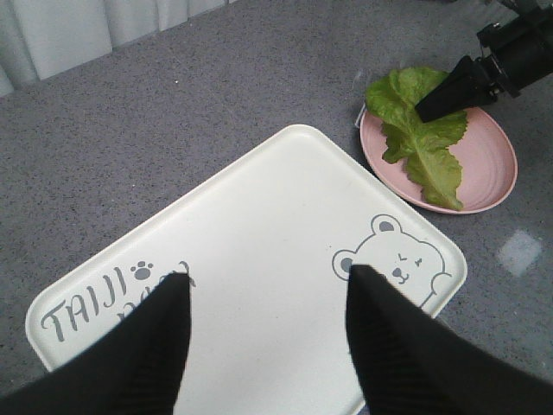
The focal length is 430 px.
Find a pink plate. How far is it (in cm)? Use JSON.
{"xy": [485, 153], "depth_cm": 56.0}
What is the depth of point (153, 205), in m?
0.47
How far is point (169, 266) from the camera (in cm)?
43.2
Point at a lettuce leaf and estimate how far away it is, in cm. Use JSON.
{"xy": [421, 142], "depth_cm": 51.0}
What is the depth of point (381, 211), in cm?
49.8
